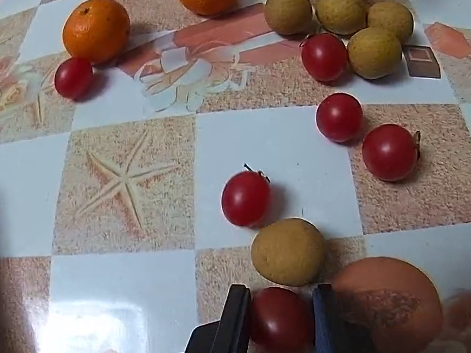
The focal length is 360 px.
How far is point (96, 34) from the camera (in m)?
0.151
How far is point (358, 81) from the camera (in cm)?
17.0
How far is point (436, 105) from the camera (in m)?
0.167
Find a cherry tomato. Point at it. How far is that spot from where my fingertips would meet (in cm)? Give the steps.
Where the fingertips would meet: at (281, 296), depth ≈ 13.1 cm
Cherry tomato: at (390, 149), depth ≈ 13.4 cm
Ahead = object depth - fingertip depth = 13.4 - 13.1 = 0.3 cm
Right of the fingertips ≈ 4.2 cm
Down from the fingertips ≈ -5.5 cm
Total distance = sqrt(ahead^2 + right^2 + down^2) = sqrt(0.3^2 + 4.2^2 + (-5.5)^2) = 6.9 cm
